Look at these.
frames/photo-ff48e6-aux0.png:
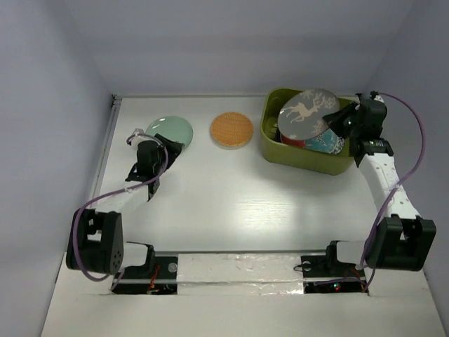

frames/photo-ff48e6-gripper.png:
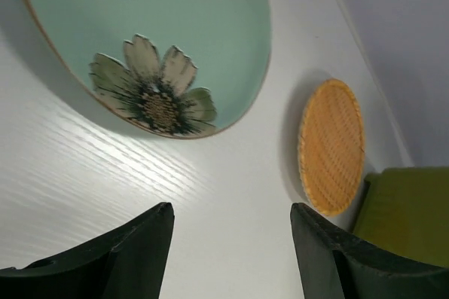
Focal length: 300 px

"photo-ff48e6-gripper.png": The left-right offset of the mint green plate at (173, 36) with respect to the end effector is 1.8 inches left.
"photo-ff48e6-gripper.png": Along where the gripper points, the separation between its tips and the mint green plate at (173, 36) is 5.4 inches.
